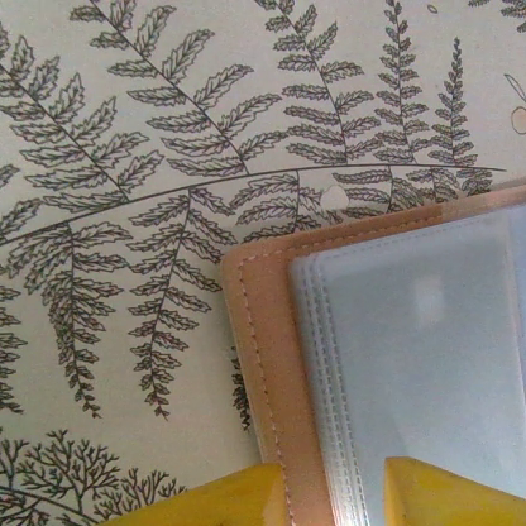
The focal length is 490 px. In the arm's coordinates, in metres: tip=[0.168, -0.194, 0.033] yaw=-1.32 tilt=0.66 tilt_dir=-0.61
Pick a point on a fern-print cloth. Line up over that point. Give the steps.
Fern-print cloth: pixel (106, 142)
Where the gripper would land: (301, 462)
Offset right in the image ≈ -0.036 m
Offset up in the image ≈ 0.065 m
Image right, in the arm's axes = (cos(yaw), sin(yaw)) = (cos(-1.32), sin(-1.32)) = (0.248, -0.969)
Image up, in the arm's axes = (-sin(yaw), cos(yaw)) = (0.969, 0.248)
Move = offset right * image right + offset up * image up = -0.036 * (0.248, -0.969) + 0.065 * (0.969, 0.248) = (0.054, 0.051) m
Goal = tip + move = (0.168, -0.194) + (0.054, 0.051) = (0.222, -0.143) m
Length of the move = sqrt(0.054^2 + 0.051^2) = 0.074 m
Lined up to begin with (within 0.02 m)? 0.074 >= 0.02, so no
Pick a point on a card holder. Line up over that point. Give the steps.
Card holder: pixel (486, 347)
Where the gripper would land: (301, 462)
Offset right in the image ≈ 0.049 m
Offset up in the image ≈ 0.022 m
Image right, in the arm's axes = (cos(yaw), sin(yaw)) = (cos(-1.32), sin(-1.32)) = (0.248, -0.969)
Image up, in the arm's axes = (-sin(yaw), cos(yaw)) = (0.969, 0.248)
Move = offset right * image right + offset up * image up = 0.049 * (0.248, -0.969) + 0.022 * (0.969, 0.248) = (0.033, -0.042) m
Goal = tip + move = (0.168, -0.194) + (0.033, -0.042) = (0.201, -0.236) m
Length of the move = sqrt(0.033^2 + (-0.042)^2) = 0.053 m
Lined up to begin with (within 0.02 m)? 0.053 >= 0.02, so no
